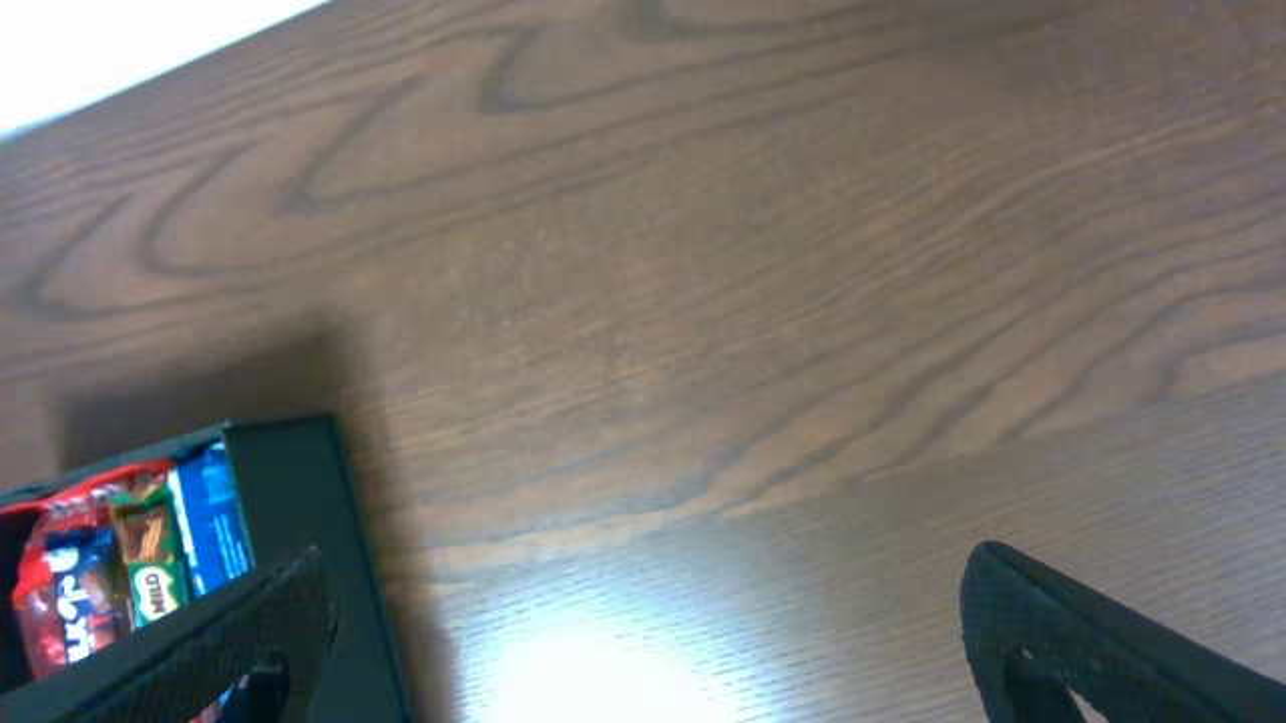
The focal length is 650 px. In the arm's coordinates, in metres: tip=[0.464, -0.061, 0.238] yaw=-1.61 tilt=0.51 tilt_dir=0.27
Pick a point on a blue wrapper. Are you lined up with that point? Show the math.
Blue wrapper: pixel (203, 489)
Going straight down, the gripper lands at: (719, 452)
Error right in the picture ≈ -0.243 m
Error up in the picture ≈ -0.017 m
Picture right, in the arm's axes = (cos(yaw), sin(yaw)) = (cos(-1.61), sin(-1.61)) = (-0.039, -0.999)
Picture up, in the arm's axes = (-sin(yaw), cos(yaw)) = (0.999, -0.039)
Move = error right × picture right + error up × picture up = -0.243 × (-0.039, -0.999) + (-0.017) × (0.999, -0.039) = (-0.008, 0.243) m
New position = tip + move = (0.464, -0.061) + (-0.008, 0.243) = (0.456, 0.182) m
Length of the move = √((-0.008)² + 0.243²) = 0.243 m
Lined up (within 0.02 m)? 0.243 ≥ 0.02, so no
